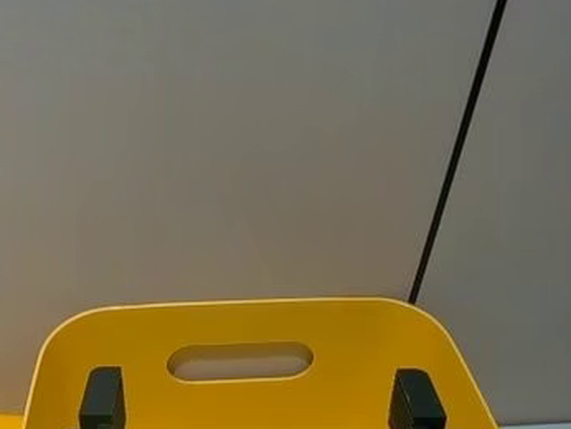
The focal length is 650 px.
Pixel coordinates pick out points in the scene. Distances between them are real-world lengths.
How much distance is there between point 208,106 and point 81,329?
13.3 centimetres

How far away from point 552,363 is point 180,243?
245 mm

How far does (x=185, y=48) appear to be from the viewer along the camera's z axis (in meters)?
0.248

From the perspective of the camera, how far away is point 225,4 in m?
0.241

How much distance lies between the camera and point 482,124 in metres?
0.291

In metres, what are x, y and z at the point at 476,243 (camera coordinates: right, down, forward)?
(0.094, 0.015, 0.333)

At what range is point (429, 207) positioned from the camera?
1.033 ft

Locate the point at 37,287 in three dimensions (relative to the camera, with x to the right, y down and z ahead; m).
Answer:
(-0.122, 0.036, 0.307)

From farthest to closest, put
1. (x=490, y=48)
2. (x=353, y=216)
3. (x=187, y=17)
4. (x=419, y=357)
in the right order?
(x=419, y=357)
(x=353, y=216)
(x=490, y=48)
(x=187, y=17)

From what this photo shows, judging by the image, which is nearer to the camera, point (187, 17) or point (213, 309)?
point (187, 17)

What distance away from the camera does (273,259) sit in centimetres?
32.0

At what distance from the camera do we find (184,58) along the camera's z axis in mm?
250

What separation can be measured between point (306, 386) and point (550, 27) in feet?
0.727

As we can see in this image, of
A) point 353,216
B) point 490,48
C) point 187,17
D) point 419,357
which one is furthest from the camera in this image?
point 419,357

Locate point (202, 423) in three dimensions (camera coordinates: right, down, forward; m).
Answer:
(-0.050, 0.125, 0.376)

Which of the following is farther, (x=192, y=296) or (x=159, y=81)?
(x=192, y=296)

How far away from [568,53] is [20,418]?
0.992ft

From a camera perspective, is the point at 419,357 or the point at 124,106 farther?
the point at 419,357

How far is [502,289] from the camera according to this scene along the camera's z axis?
0.357 m

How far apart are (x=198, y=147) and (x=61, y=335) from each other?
0.118 m

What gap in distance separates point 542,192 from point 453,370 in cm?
9.5

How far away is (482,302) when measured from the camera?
361 mm

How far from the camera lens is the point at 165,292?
1.057ft
